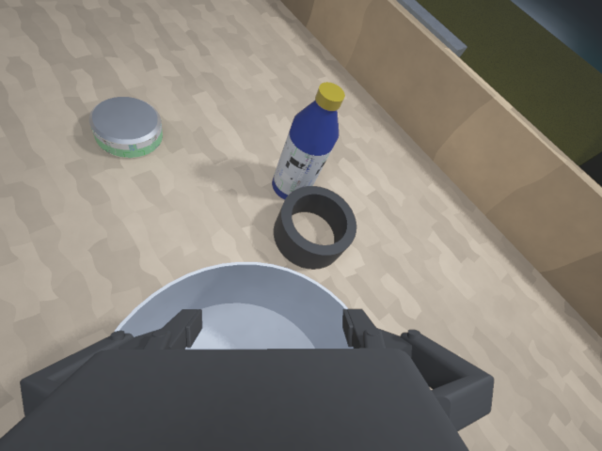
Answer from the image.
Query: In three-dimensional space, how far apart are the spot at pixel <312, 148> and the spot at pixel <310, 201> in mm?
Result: 90
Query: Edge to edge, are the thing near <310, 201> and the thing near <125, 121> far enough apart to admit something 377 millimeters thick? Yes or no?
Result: No.
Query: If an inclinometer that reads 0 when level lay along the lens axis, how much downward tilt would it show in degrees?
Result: 56
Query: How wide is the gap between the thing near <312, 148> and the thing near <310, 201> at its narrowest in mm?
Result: 5
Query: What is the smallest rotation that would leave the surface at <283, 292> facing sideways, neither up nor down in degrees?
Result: 0
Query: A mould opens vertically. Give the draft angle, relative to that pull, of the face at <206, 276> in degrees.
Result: 0
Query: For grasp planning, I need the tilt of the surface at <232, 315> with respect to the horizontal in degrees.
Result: 0
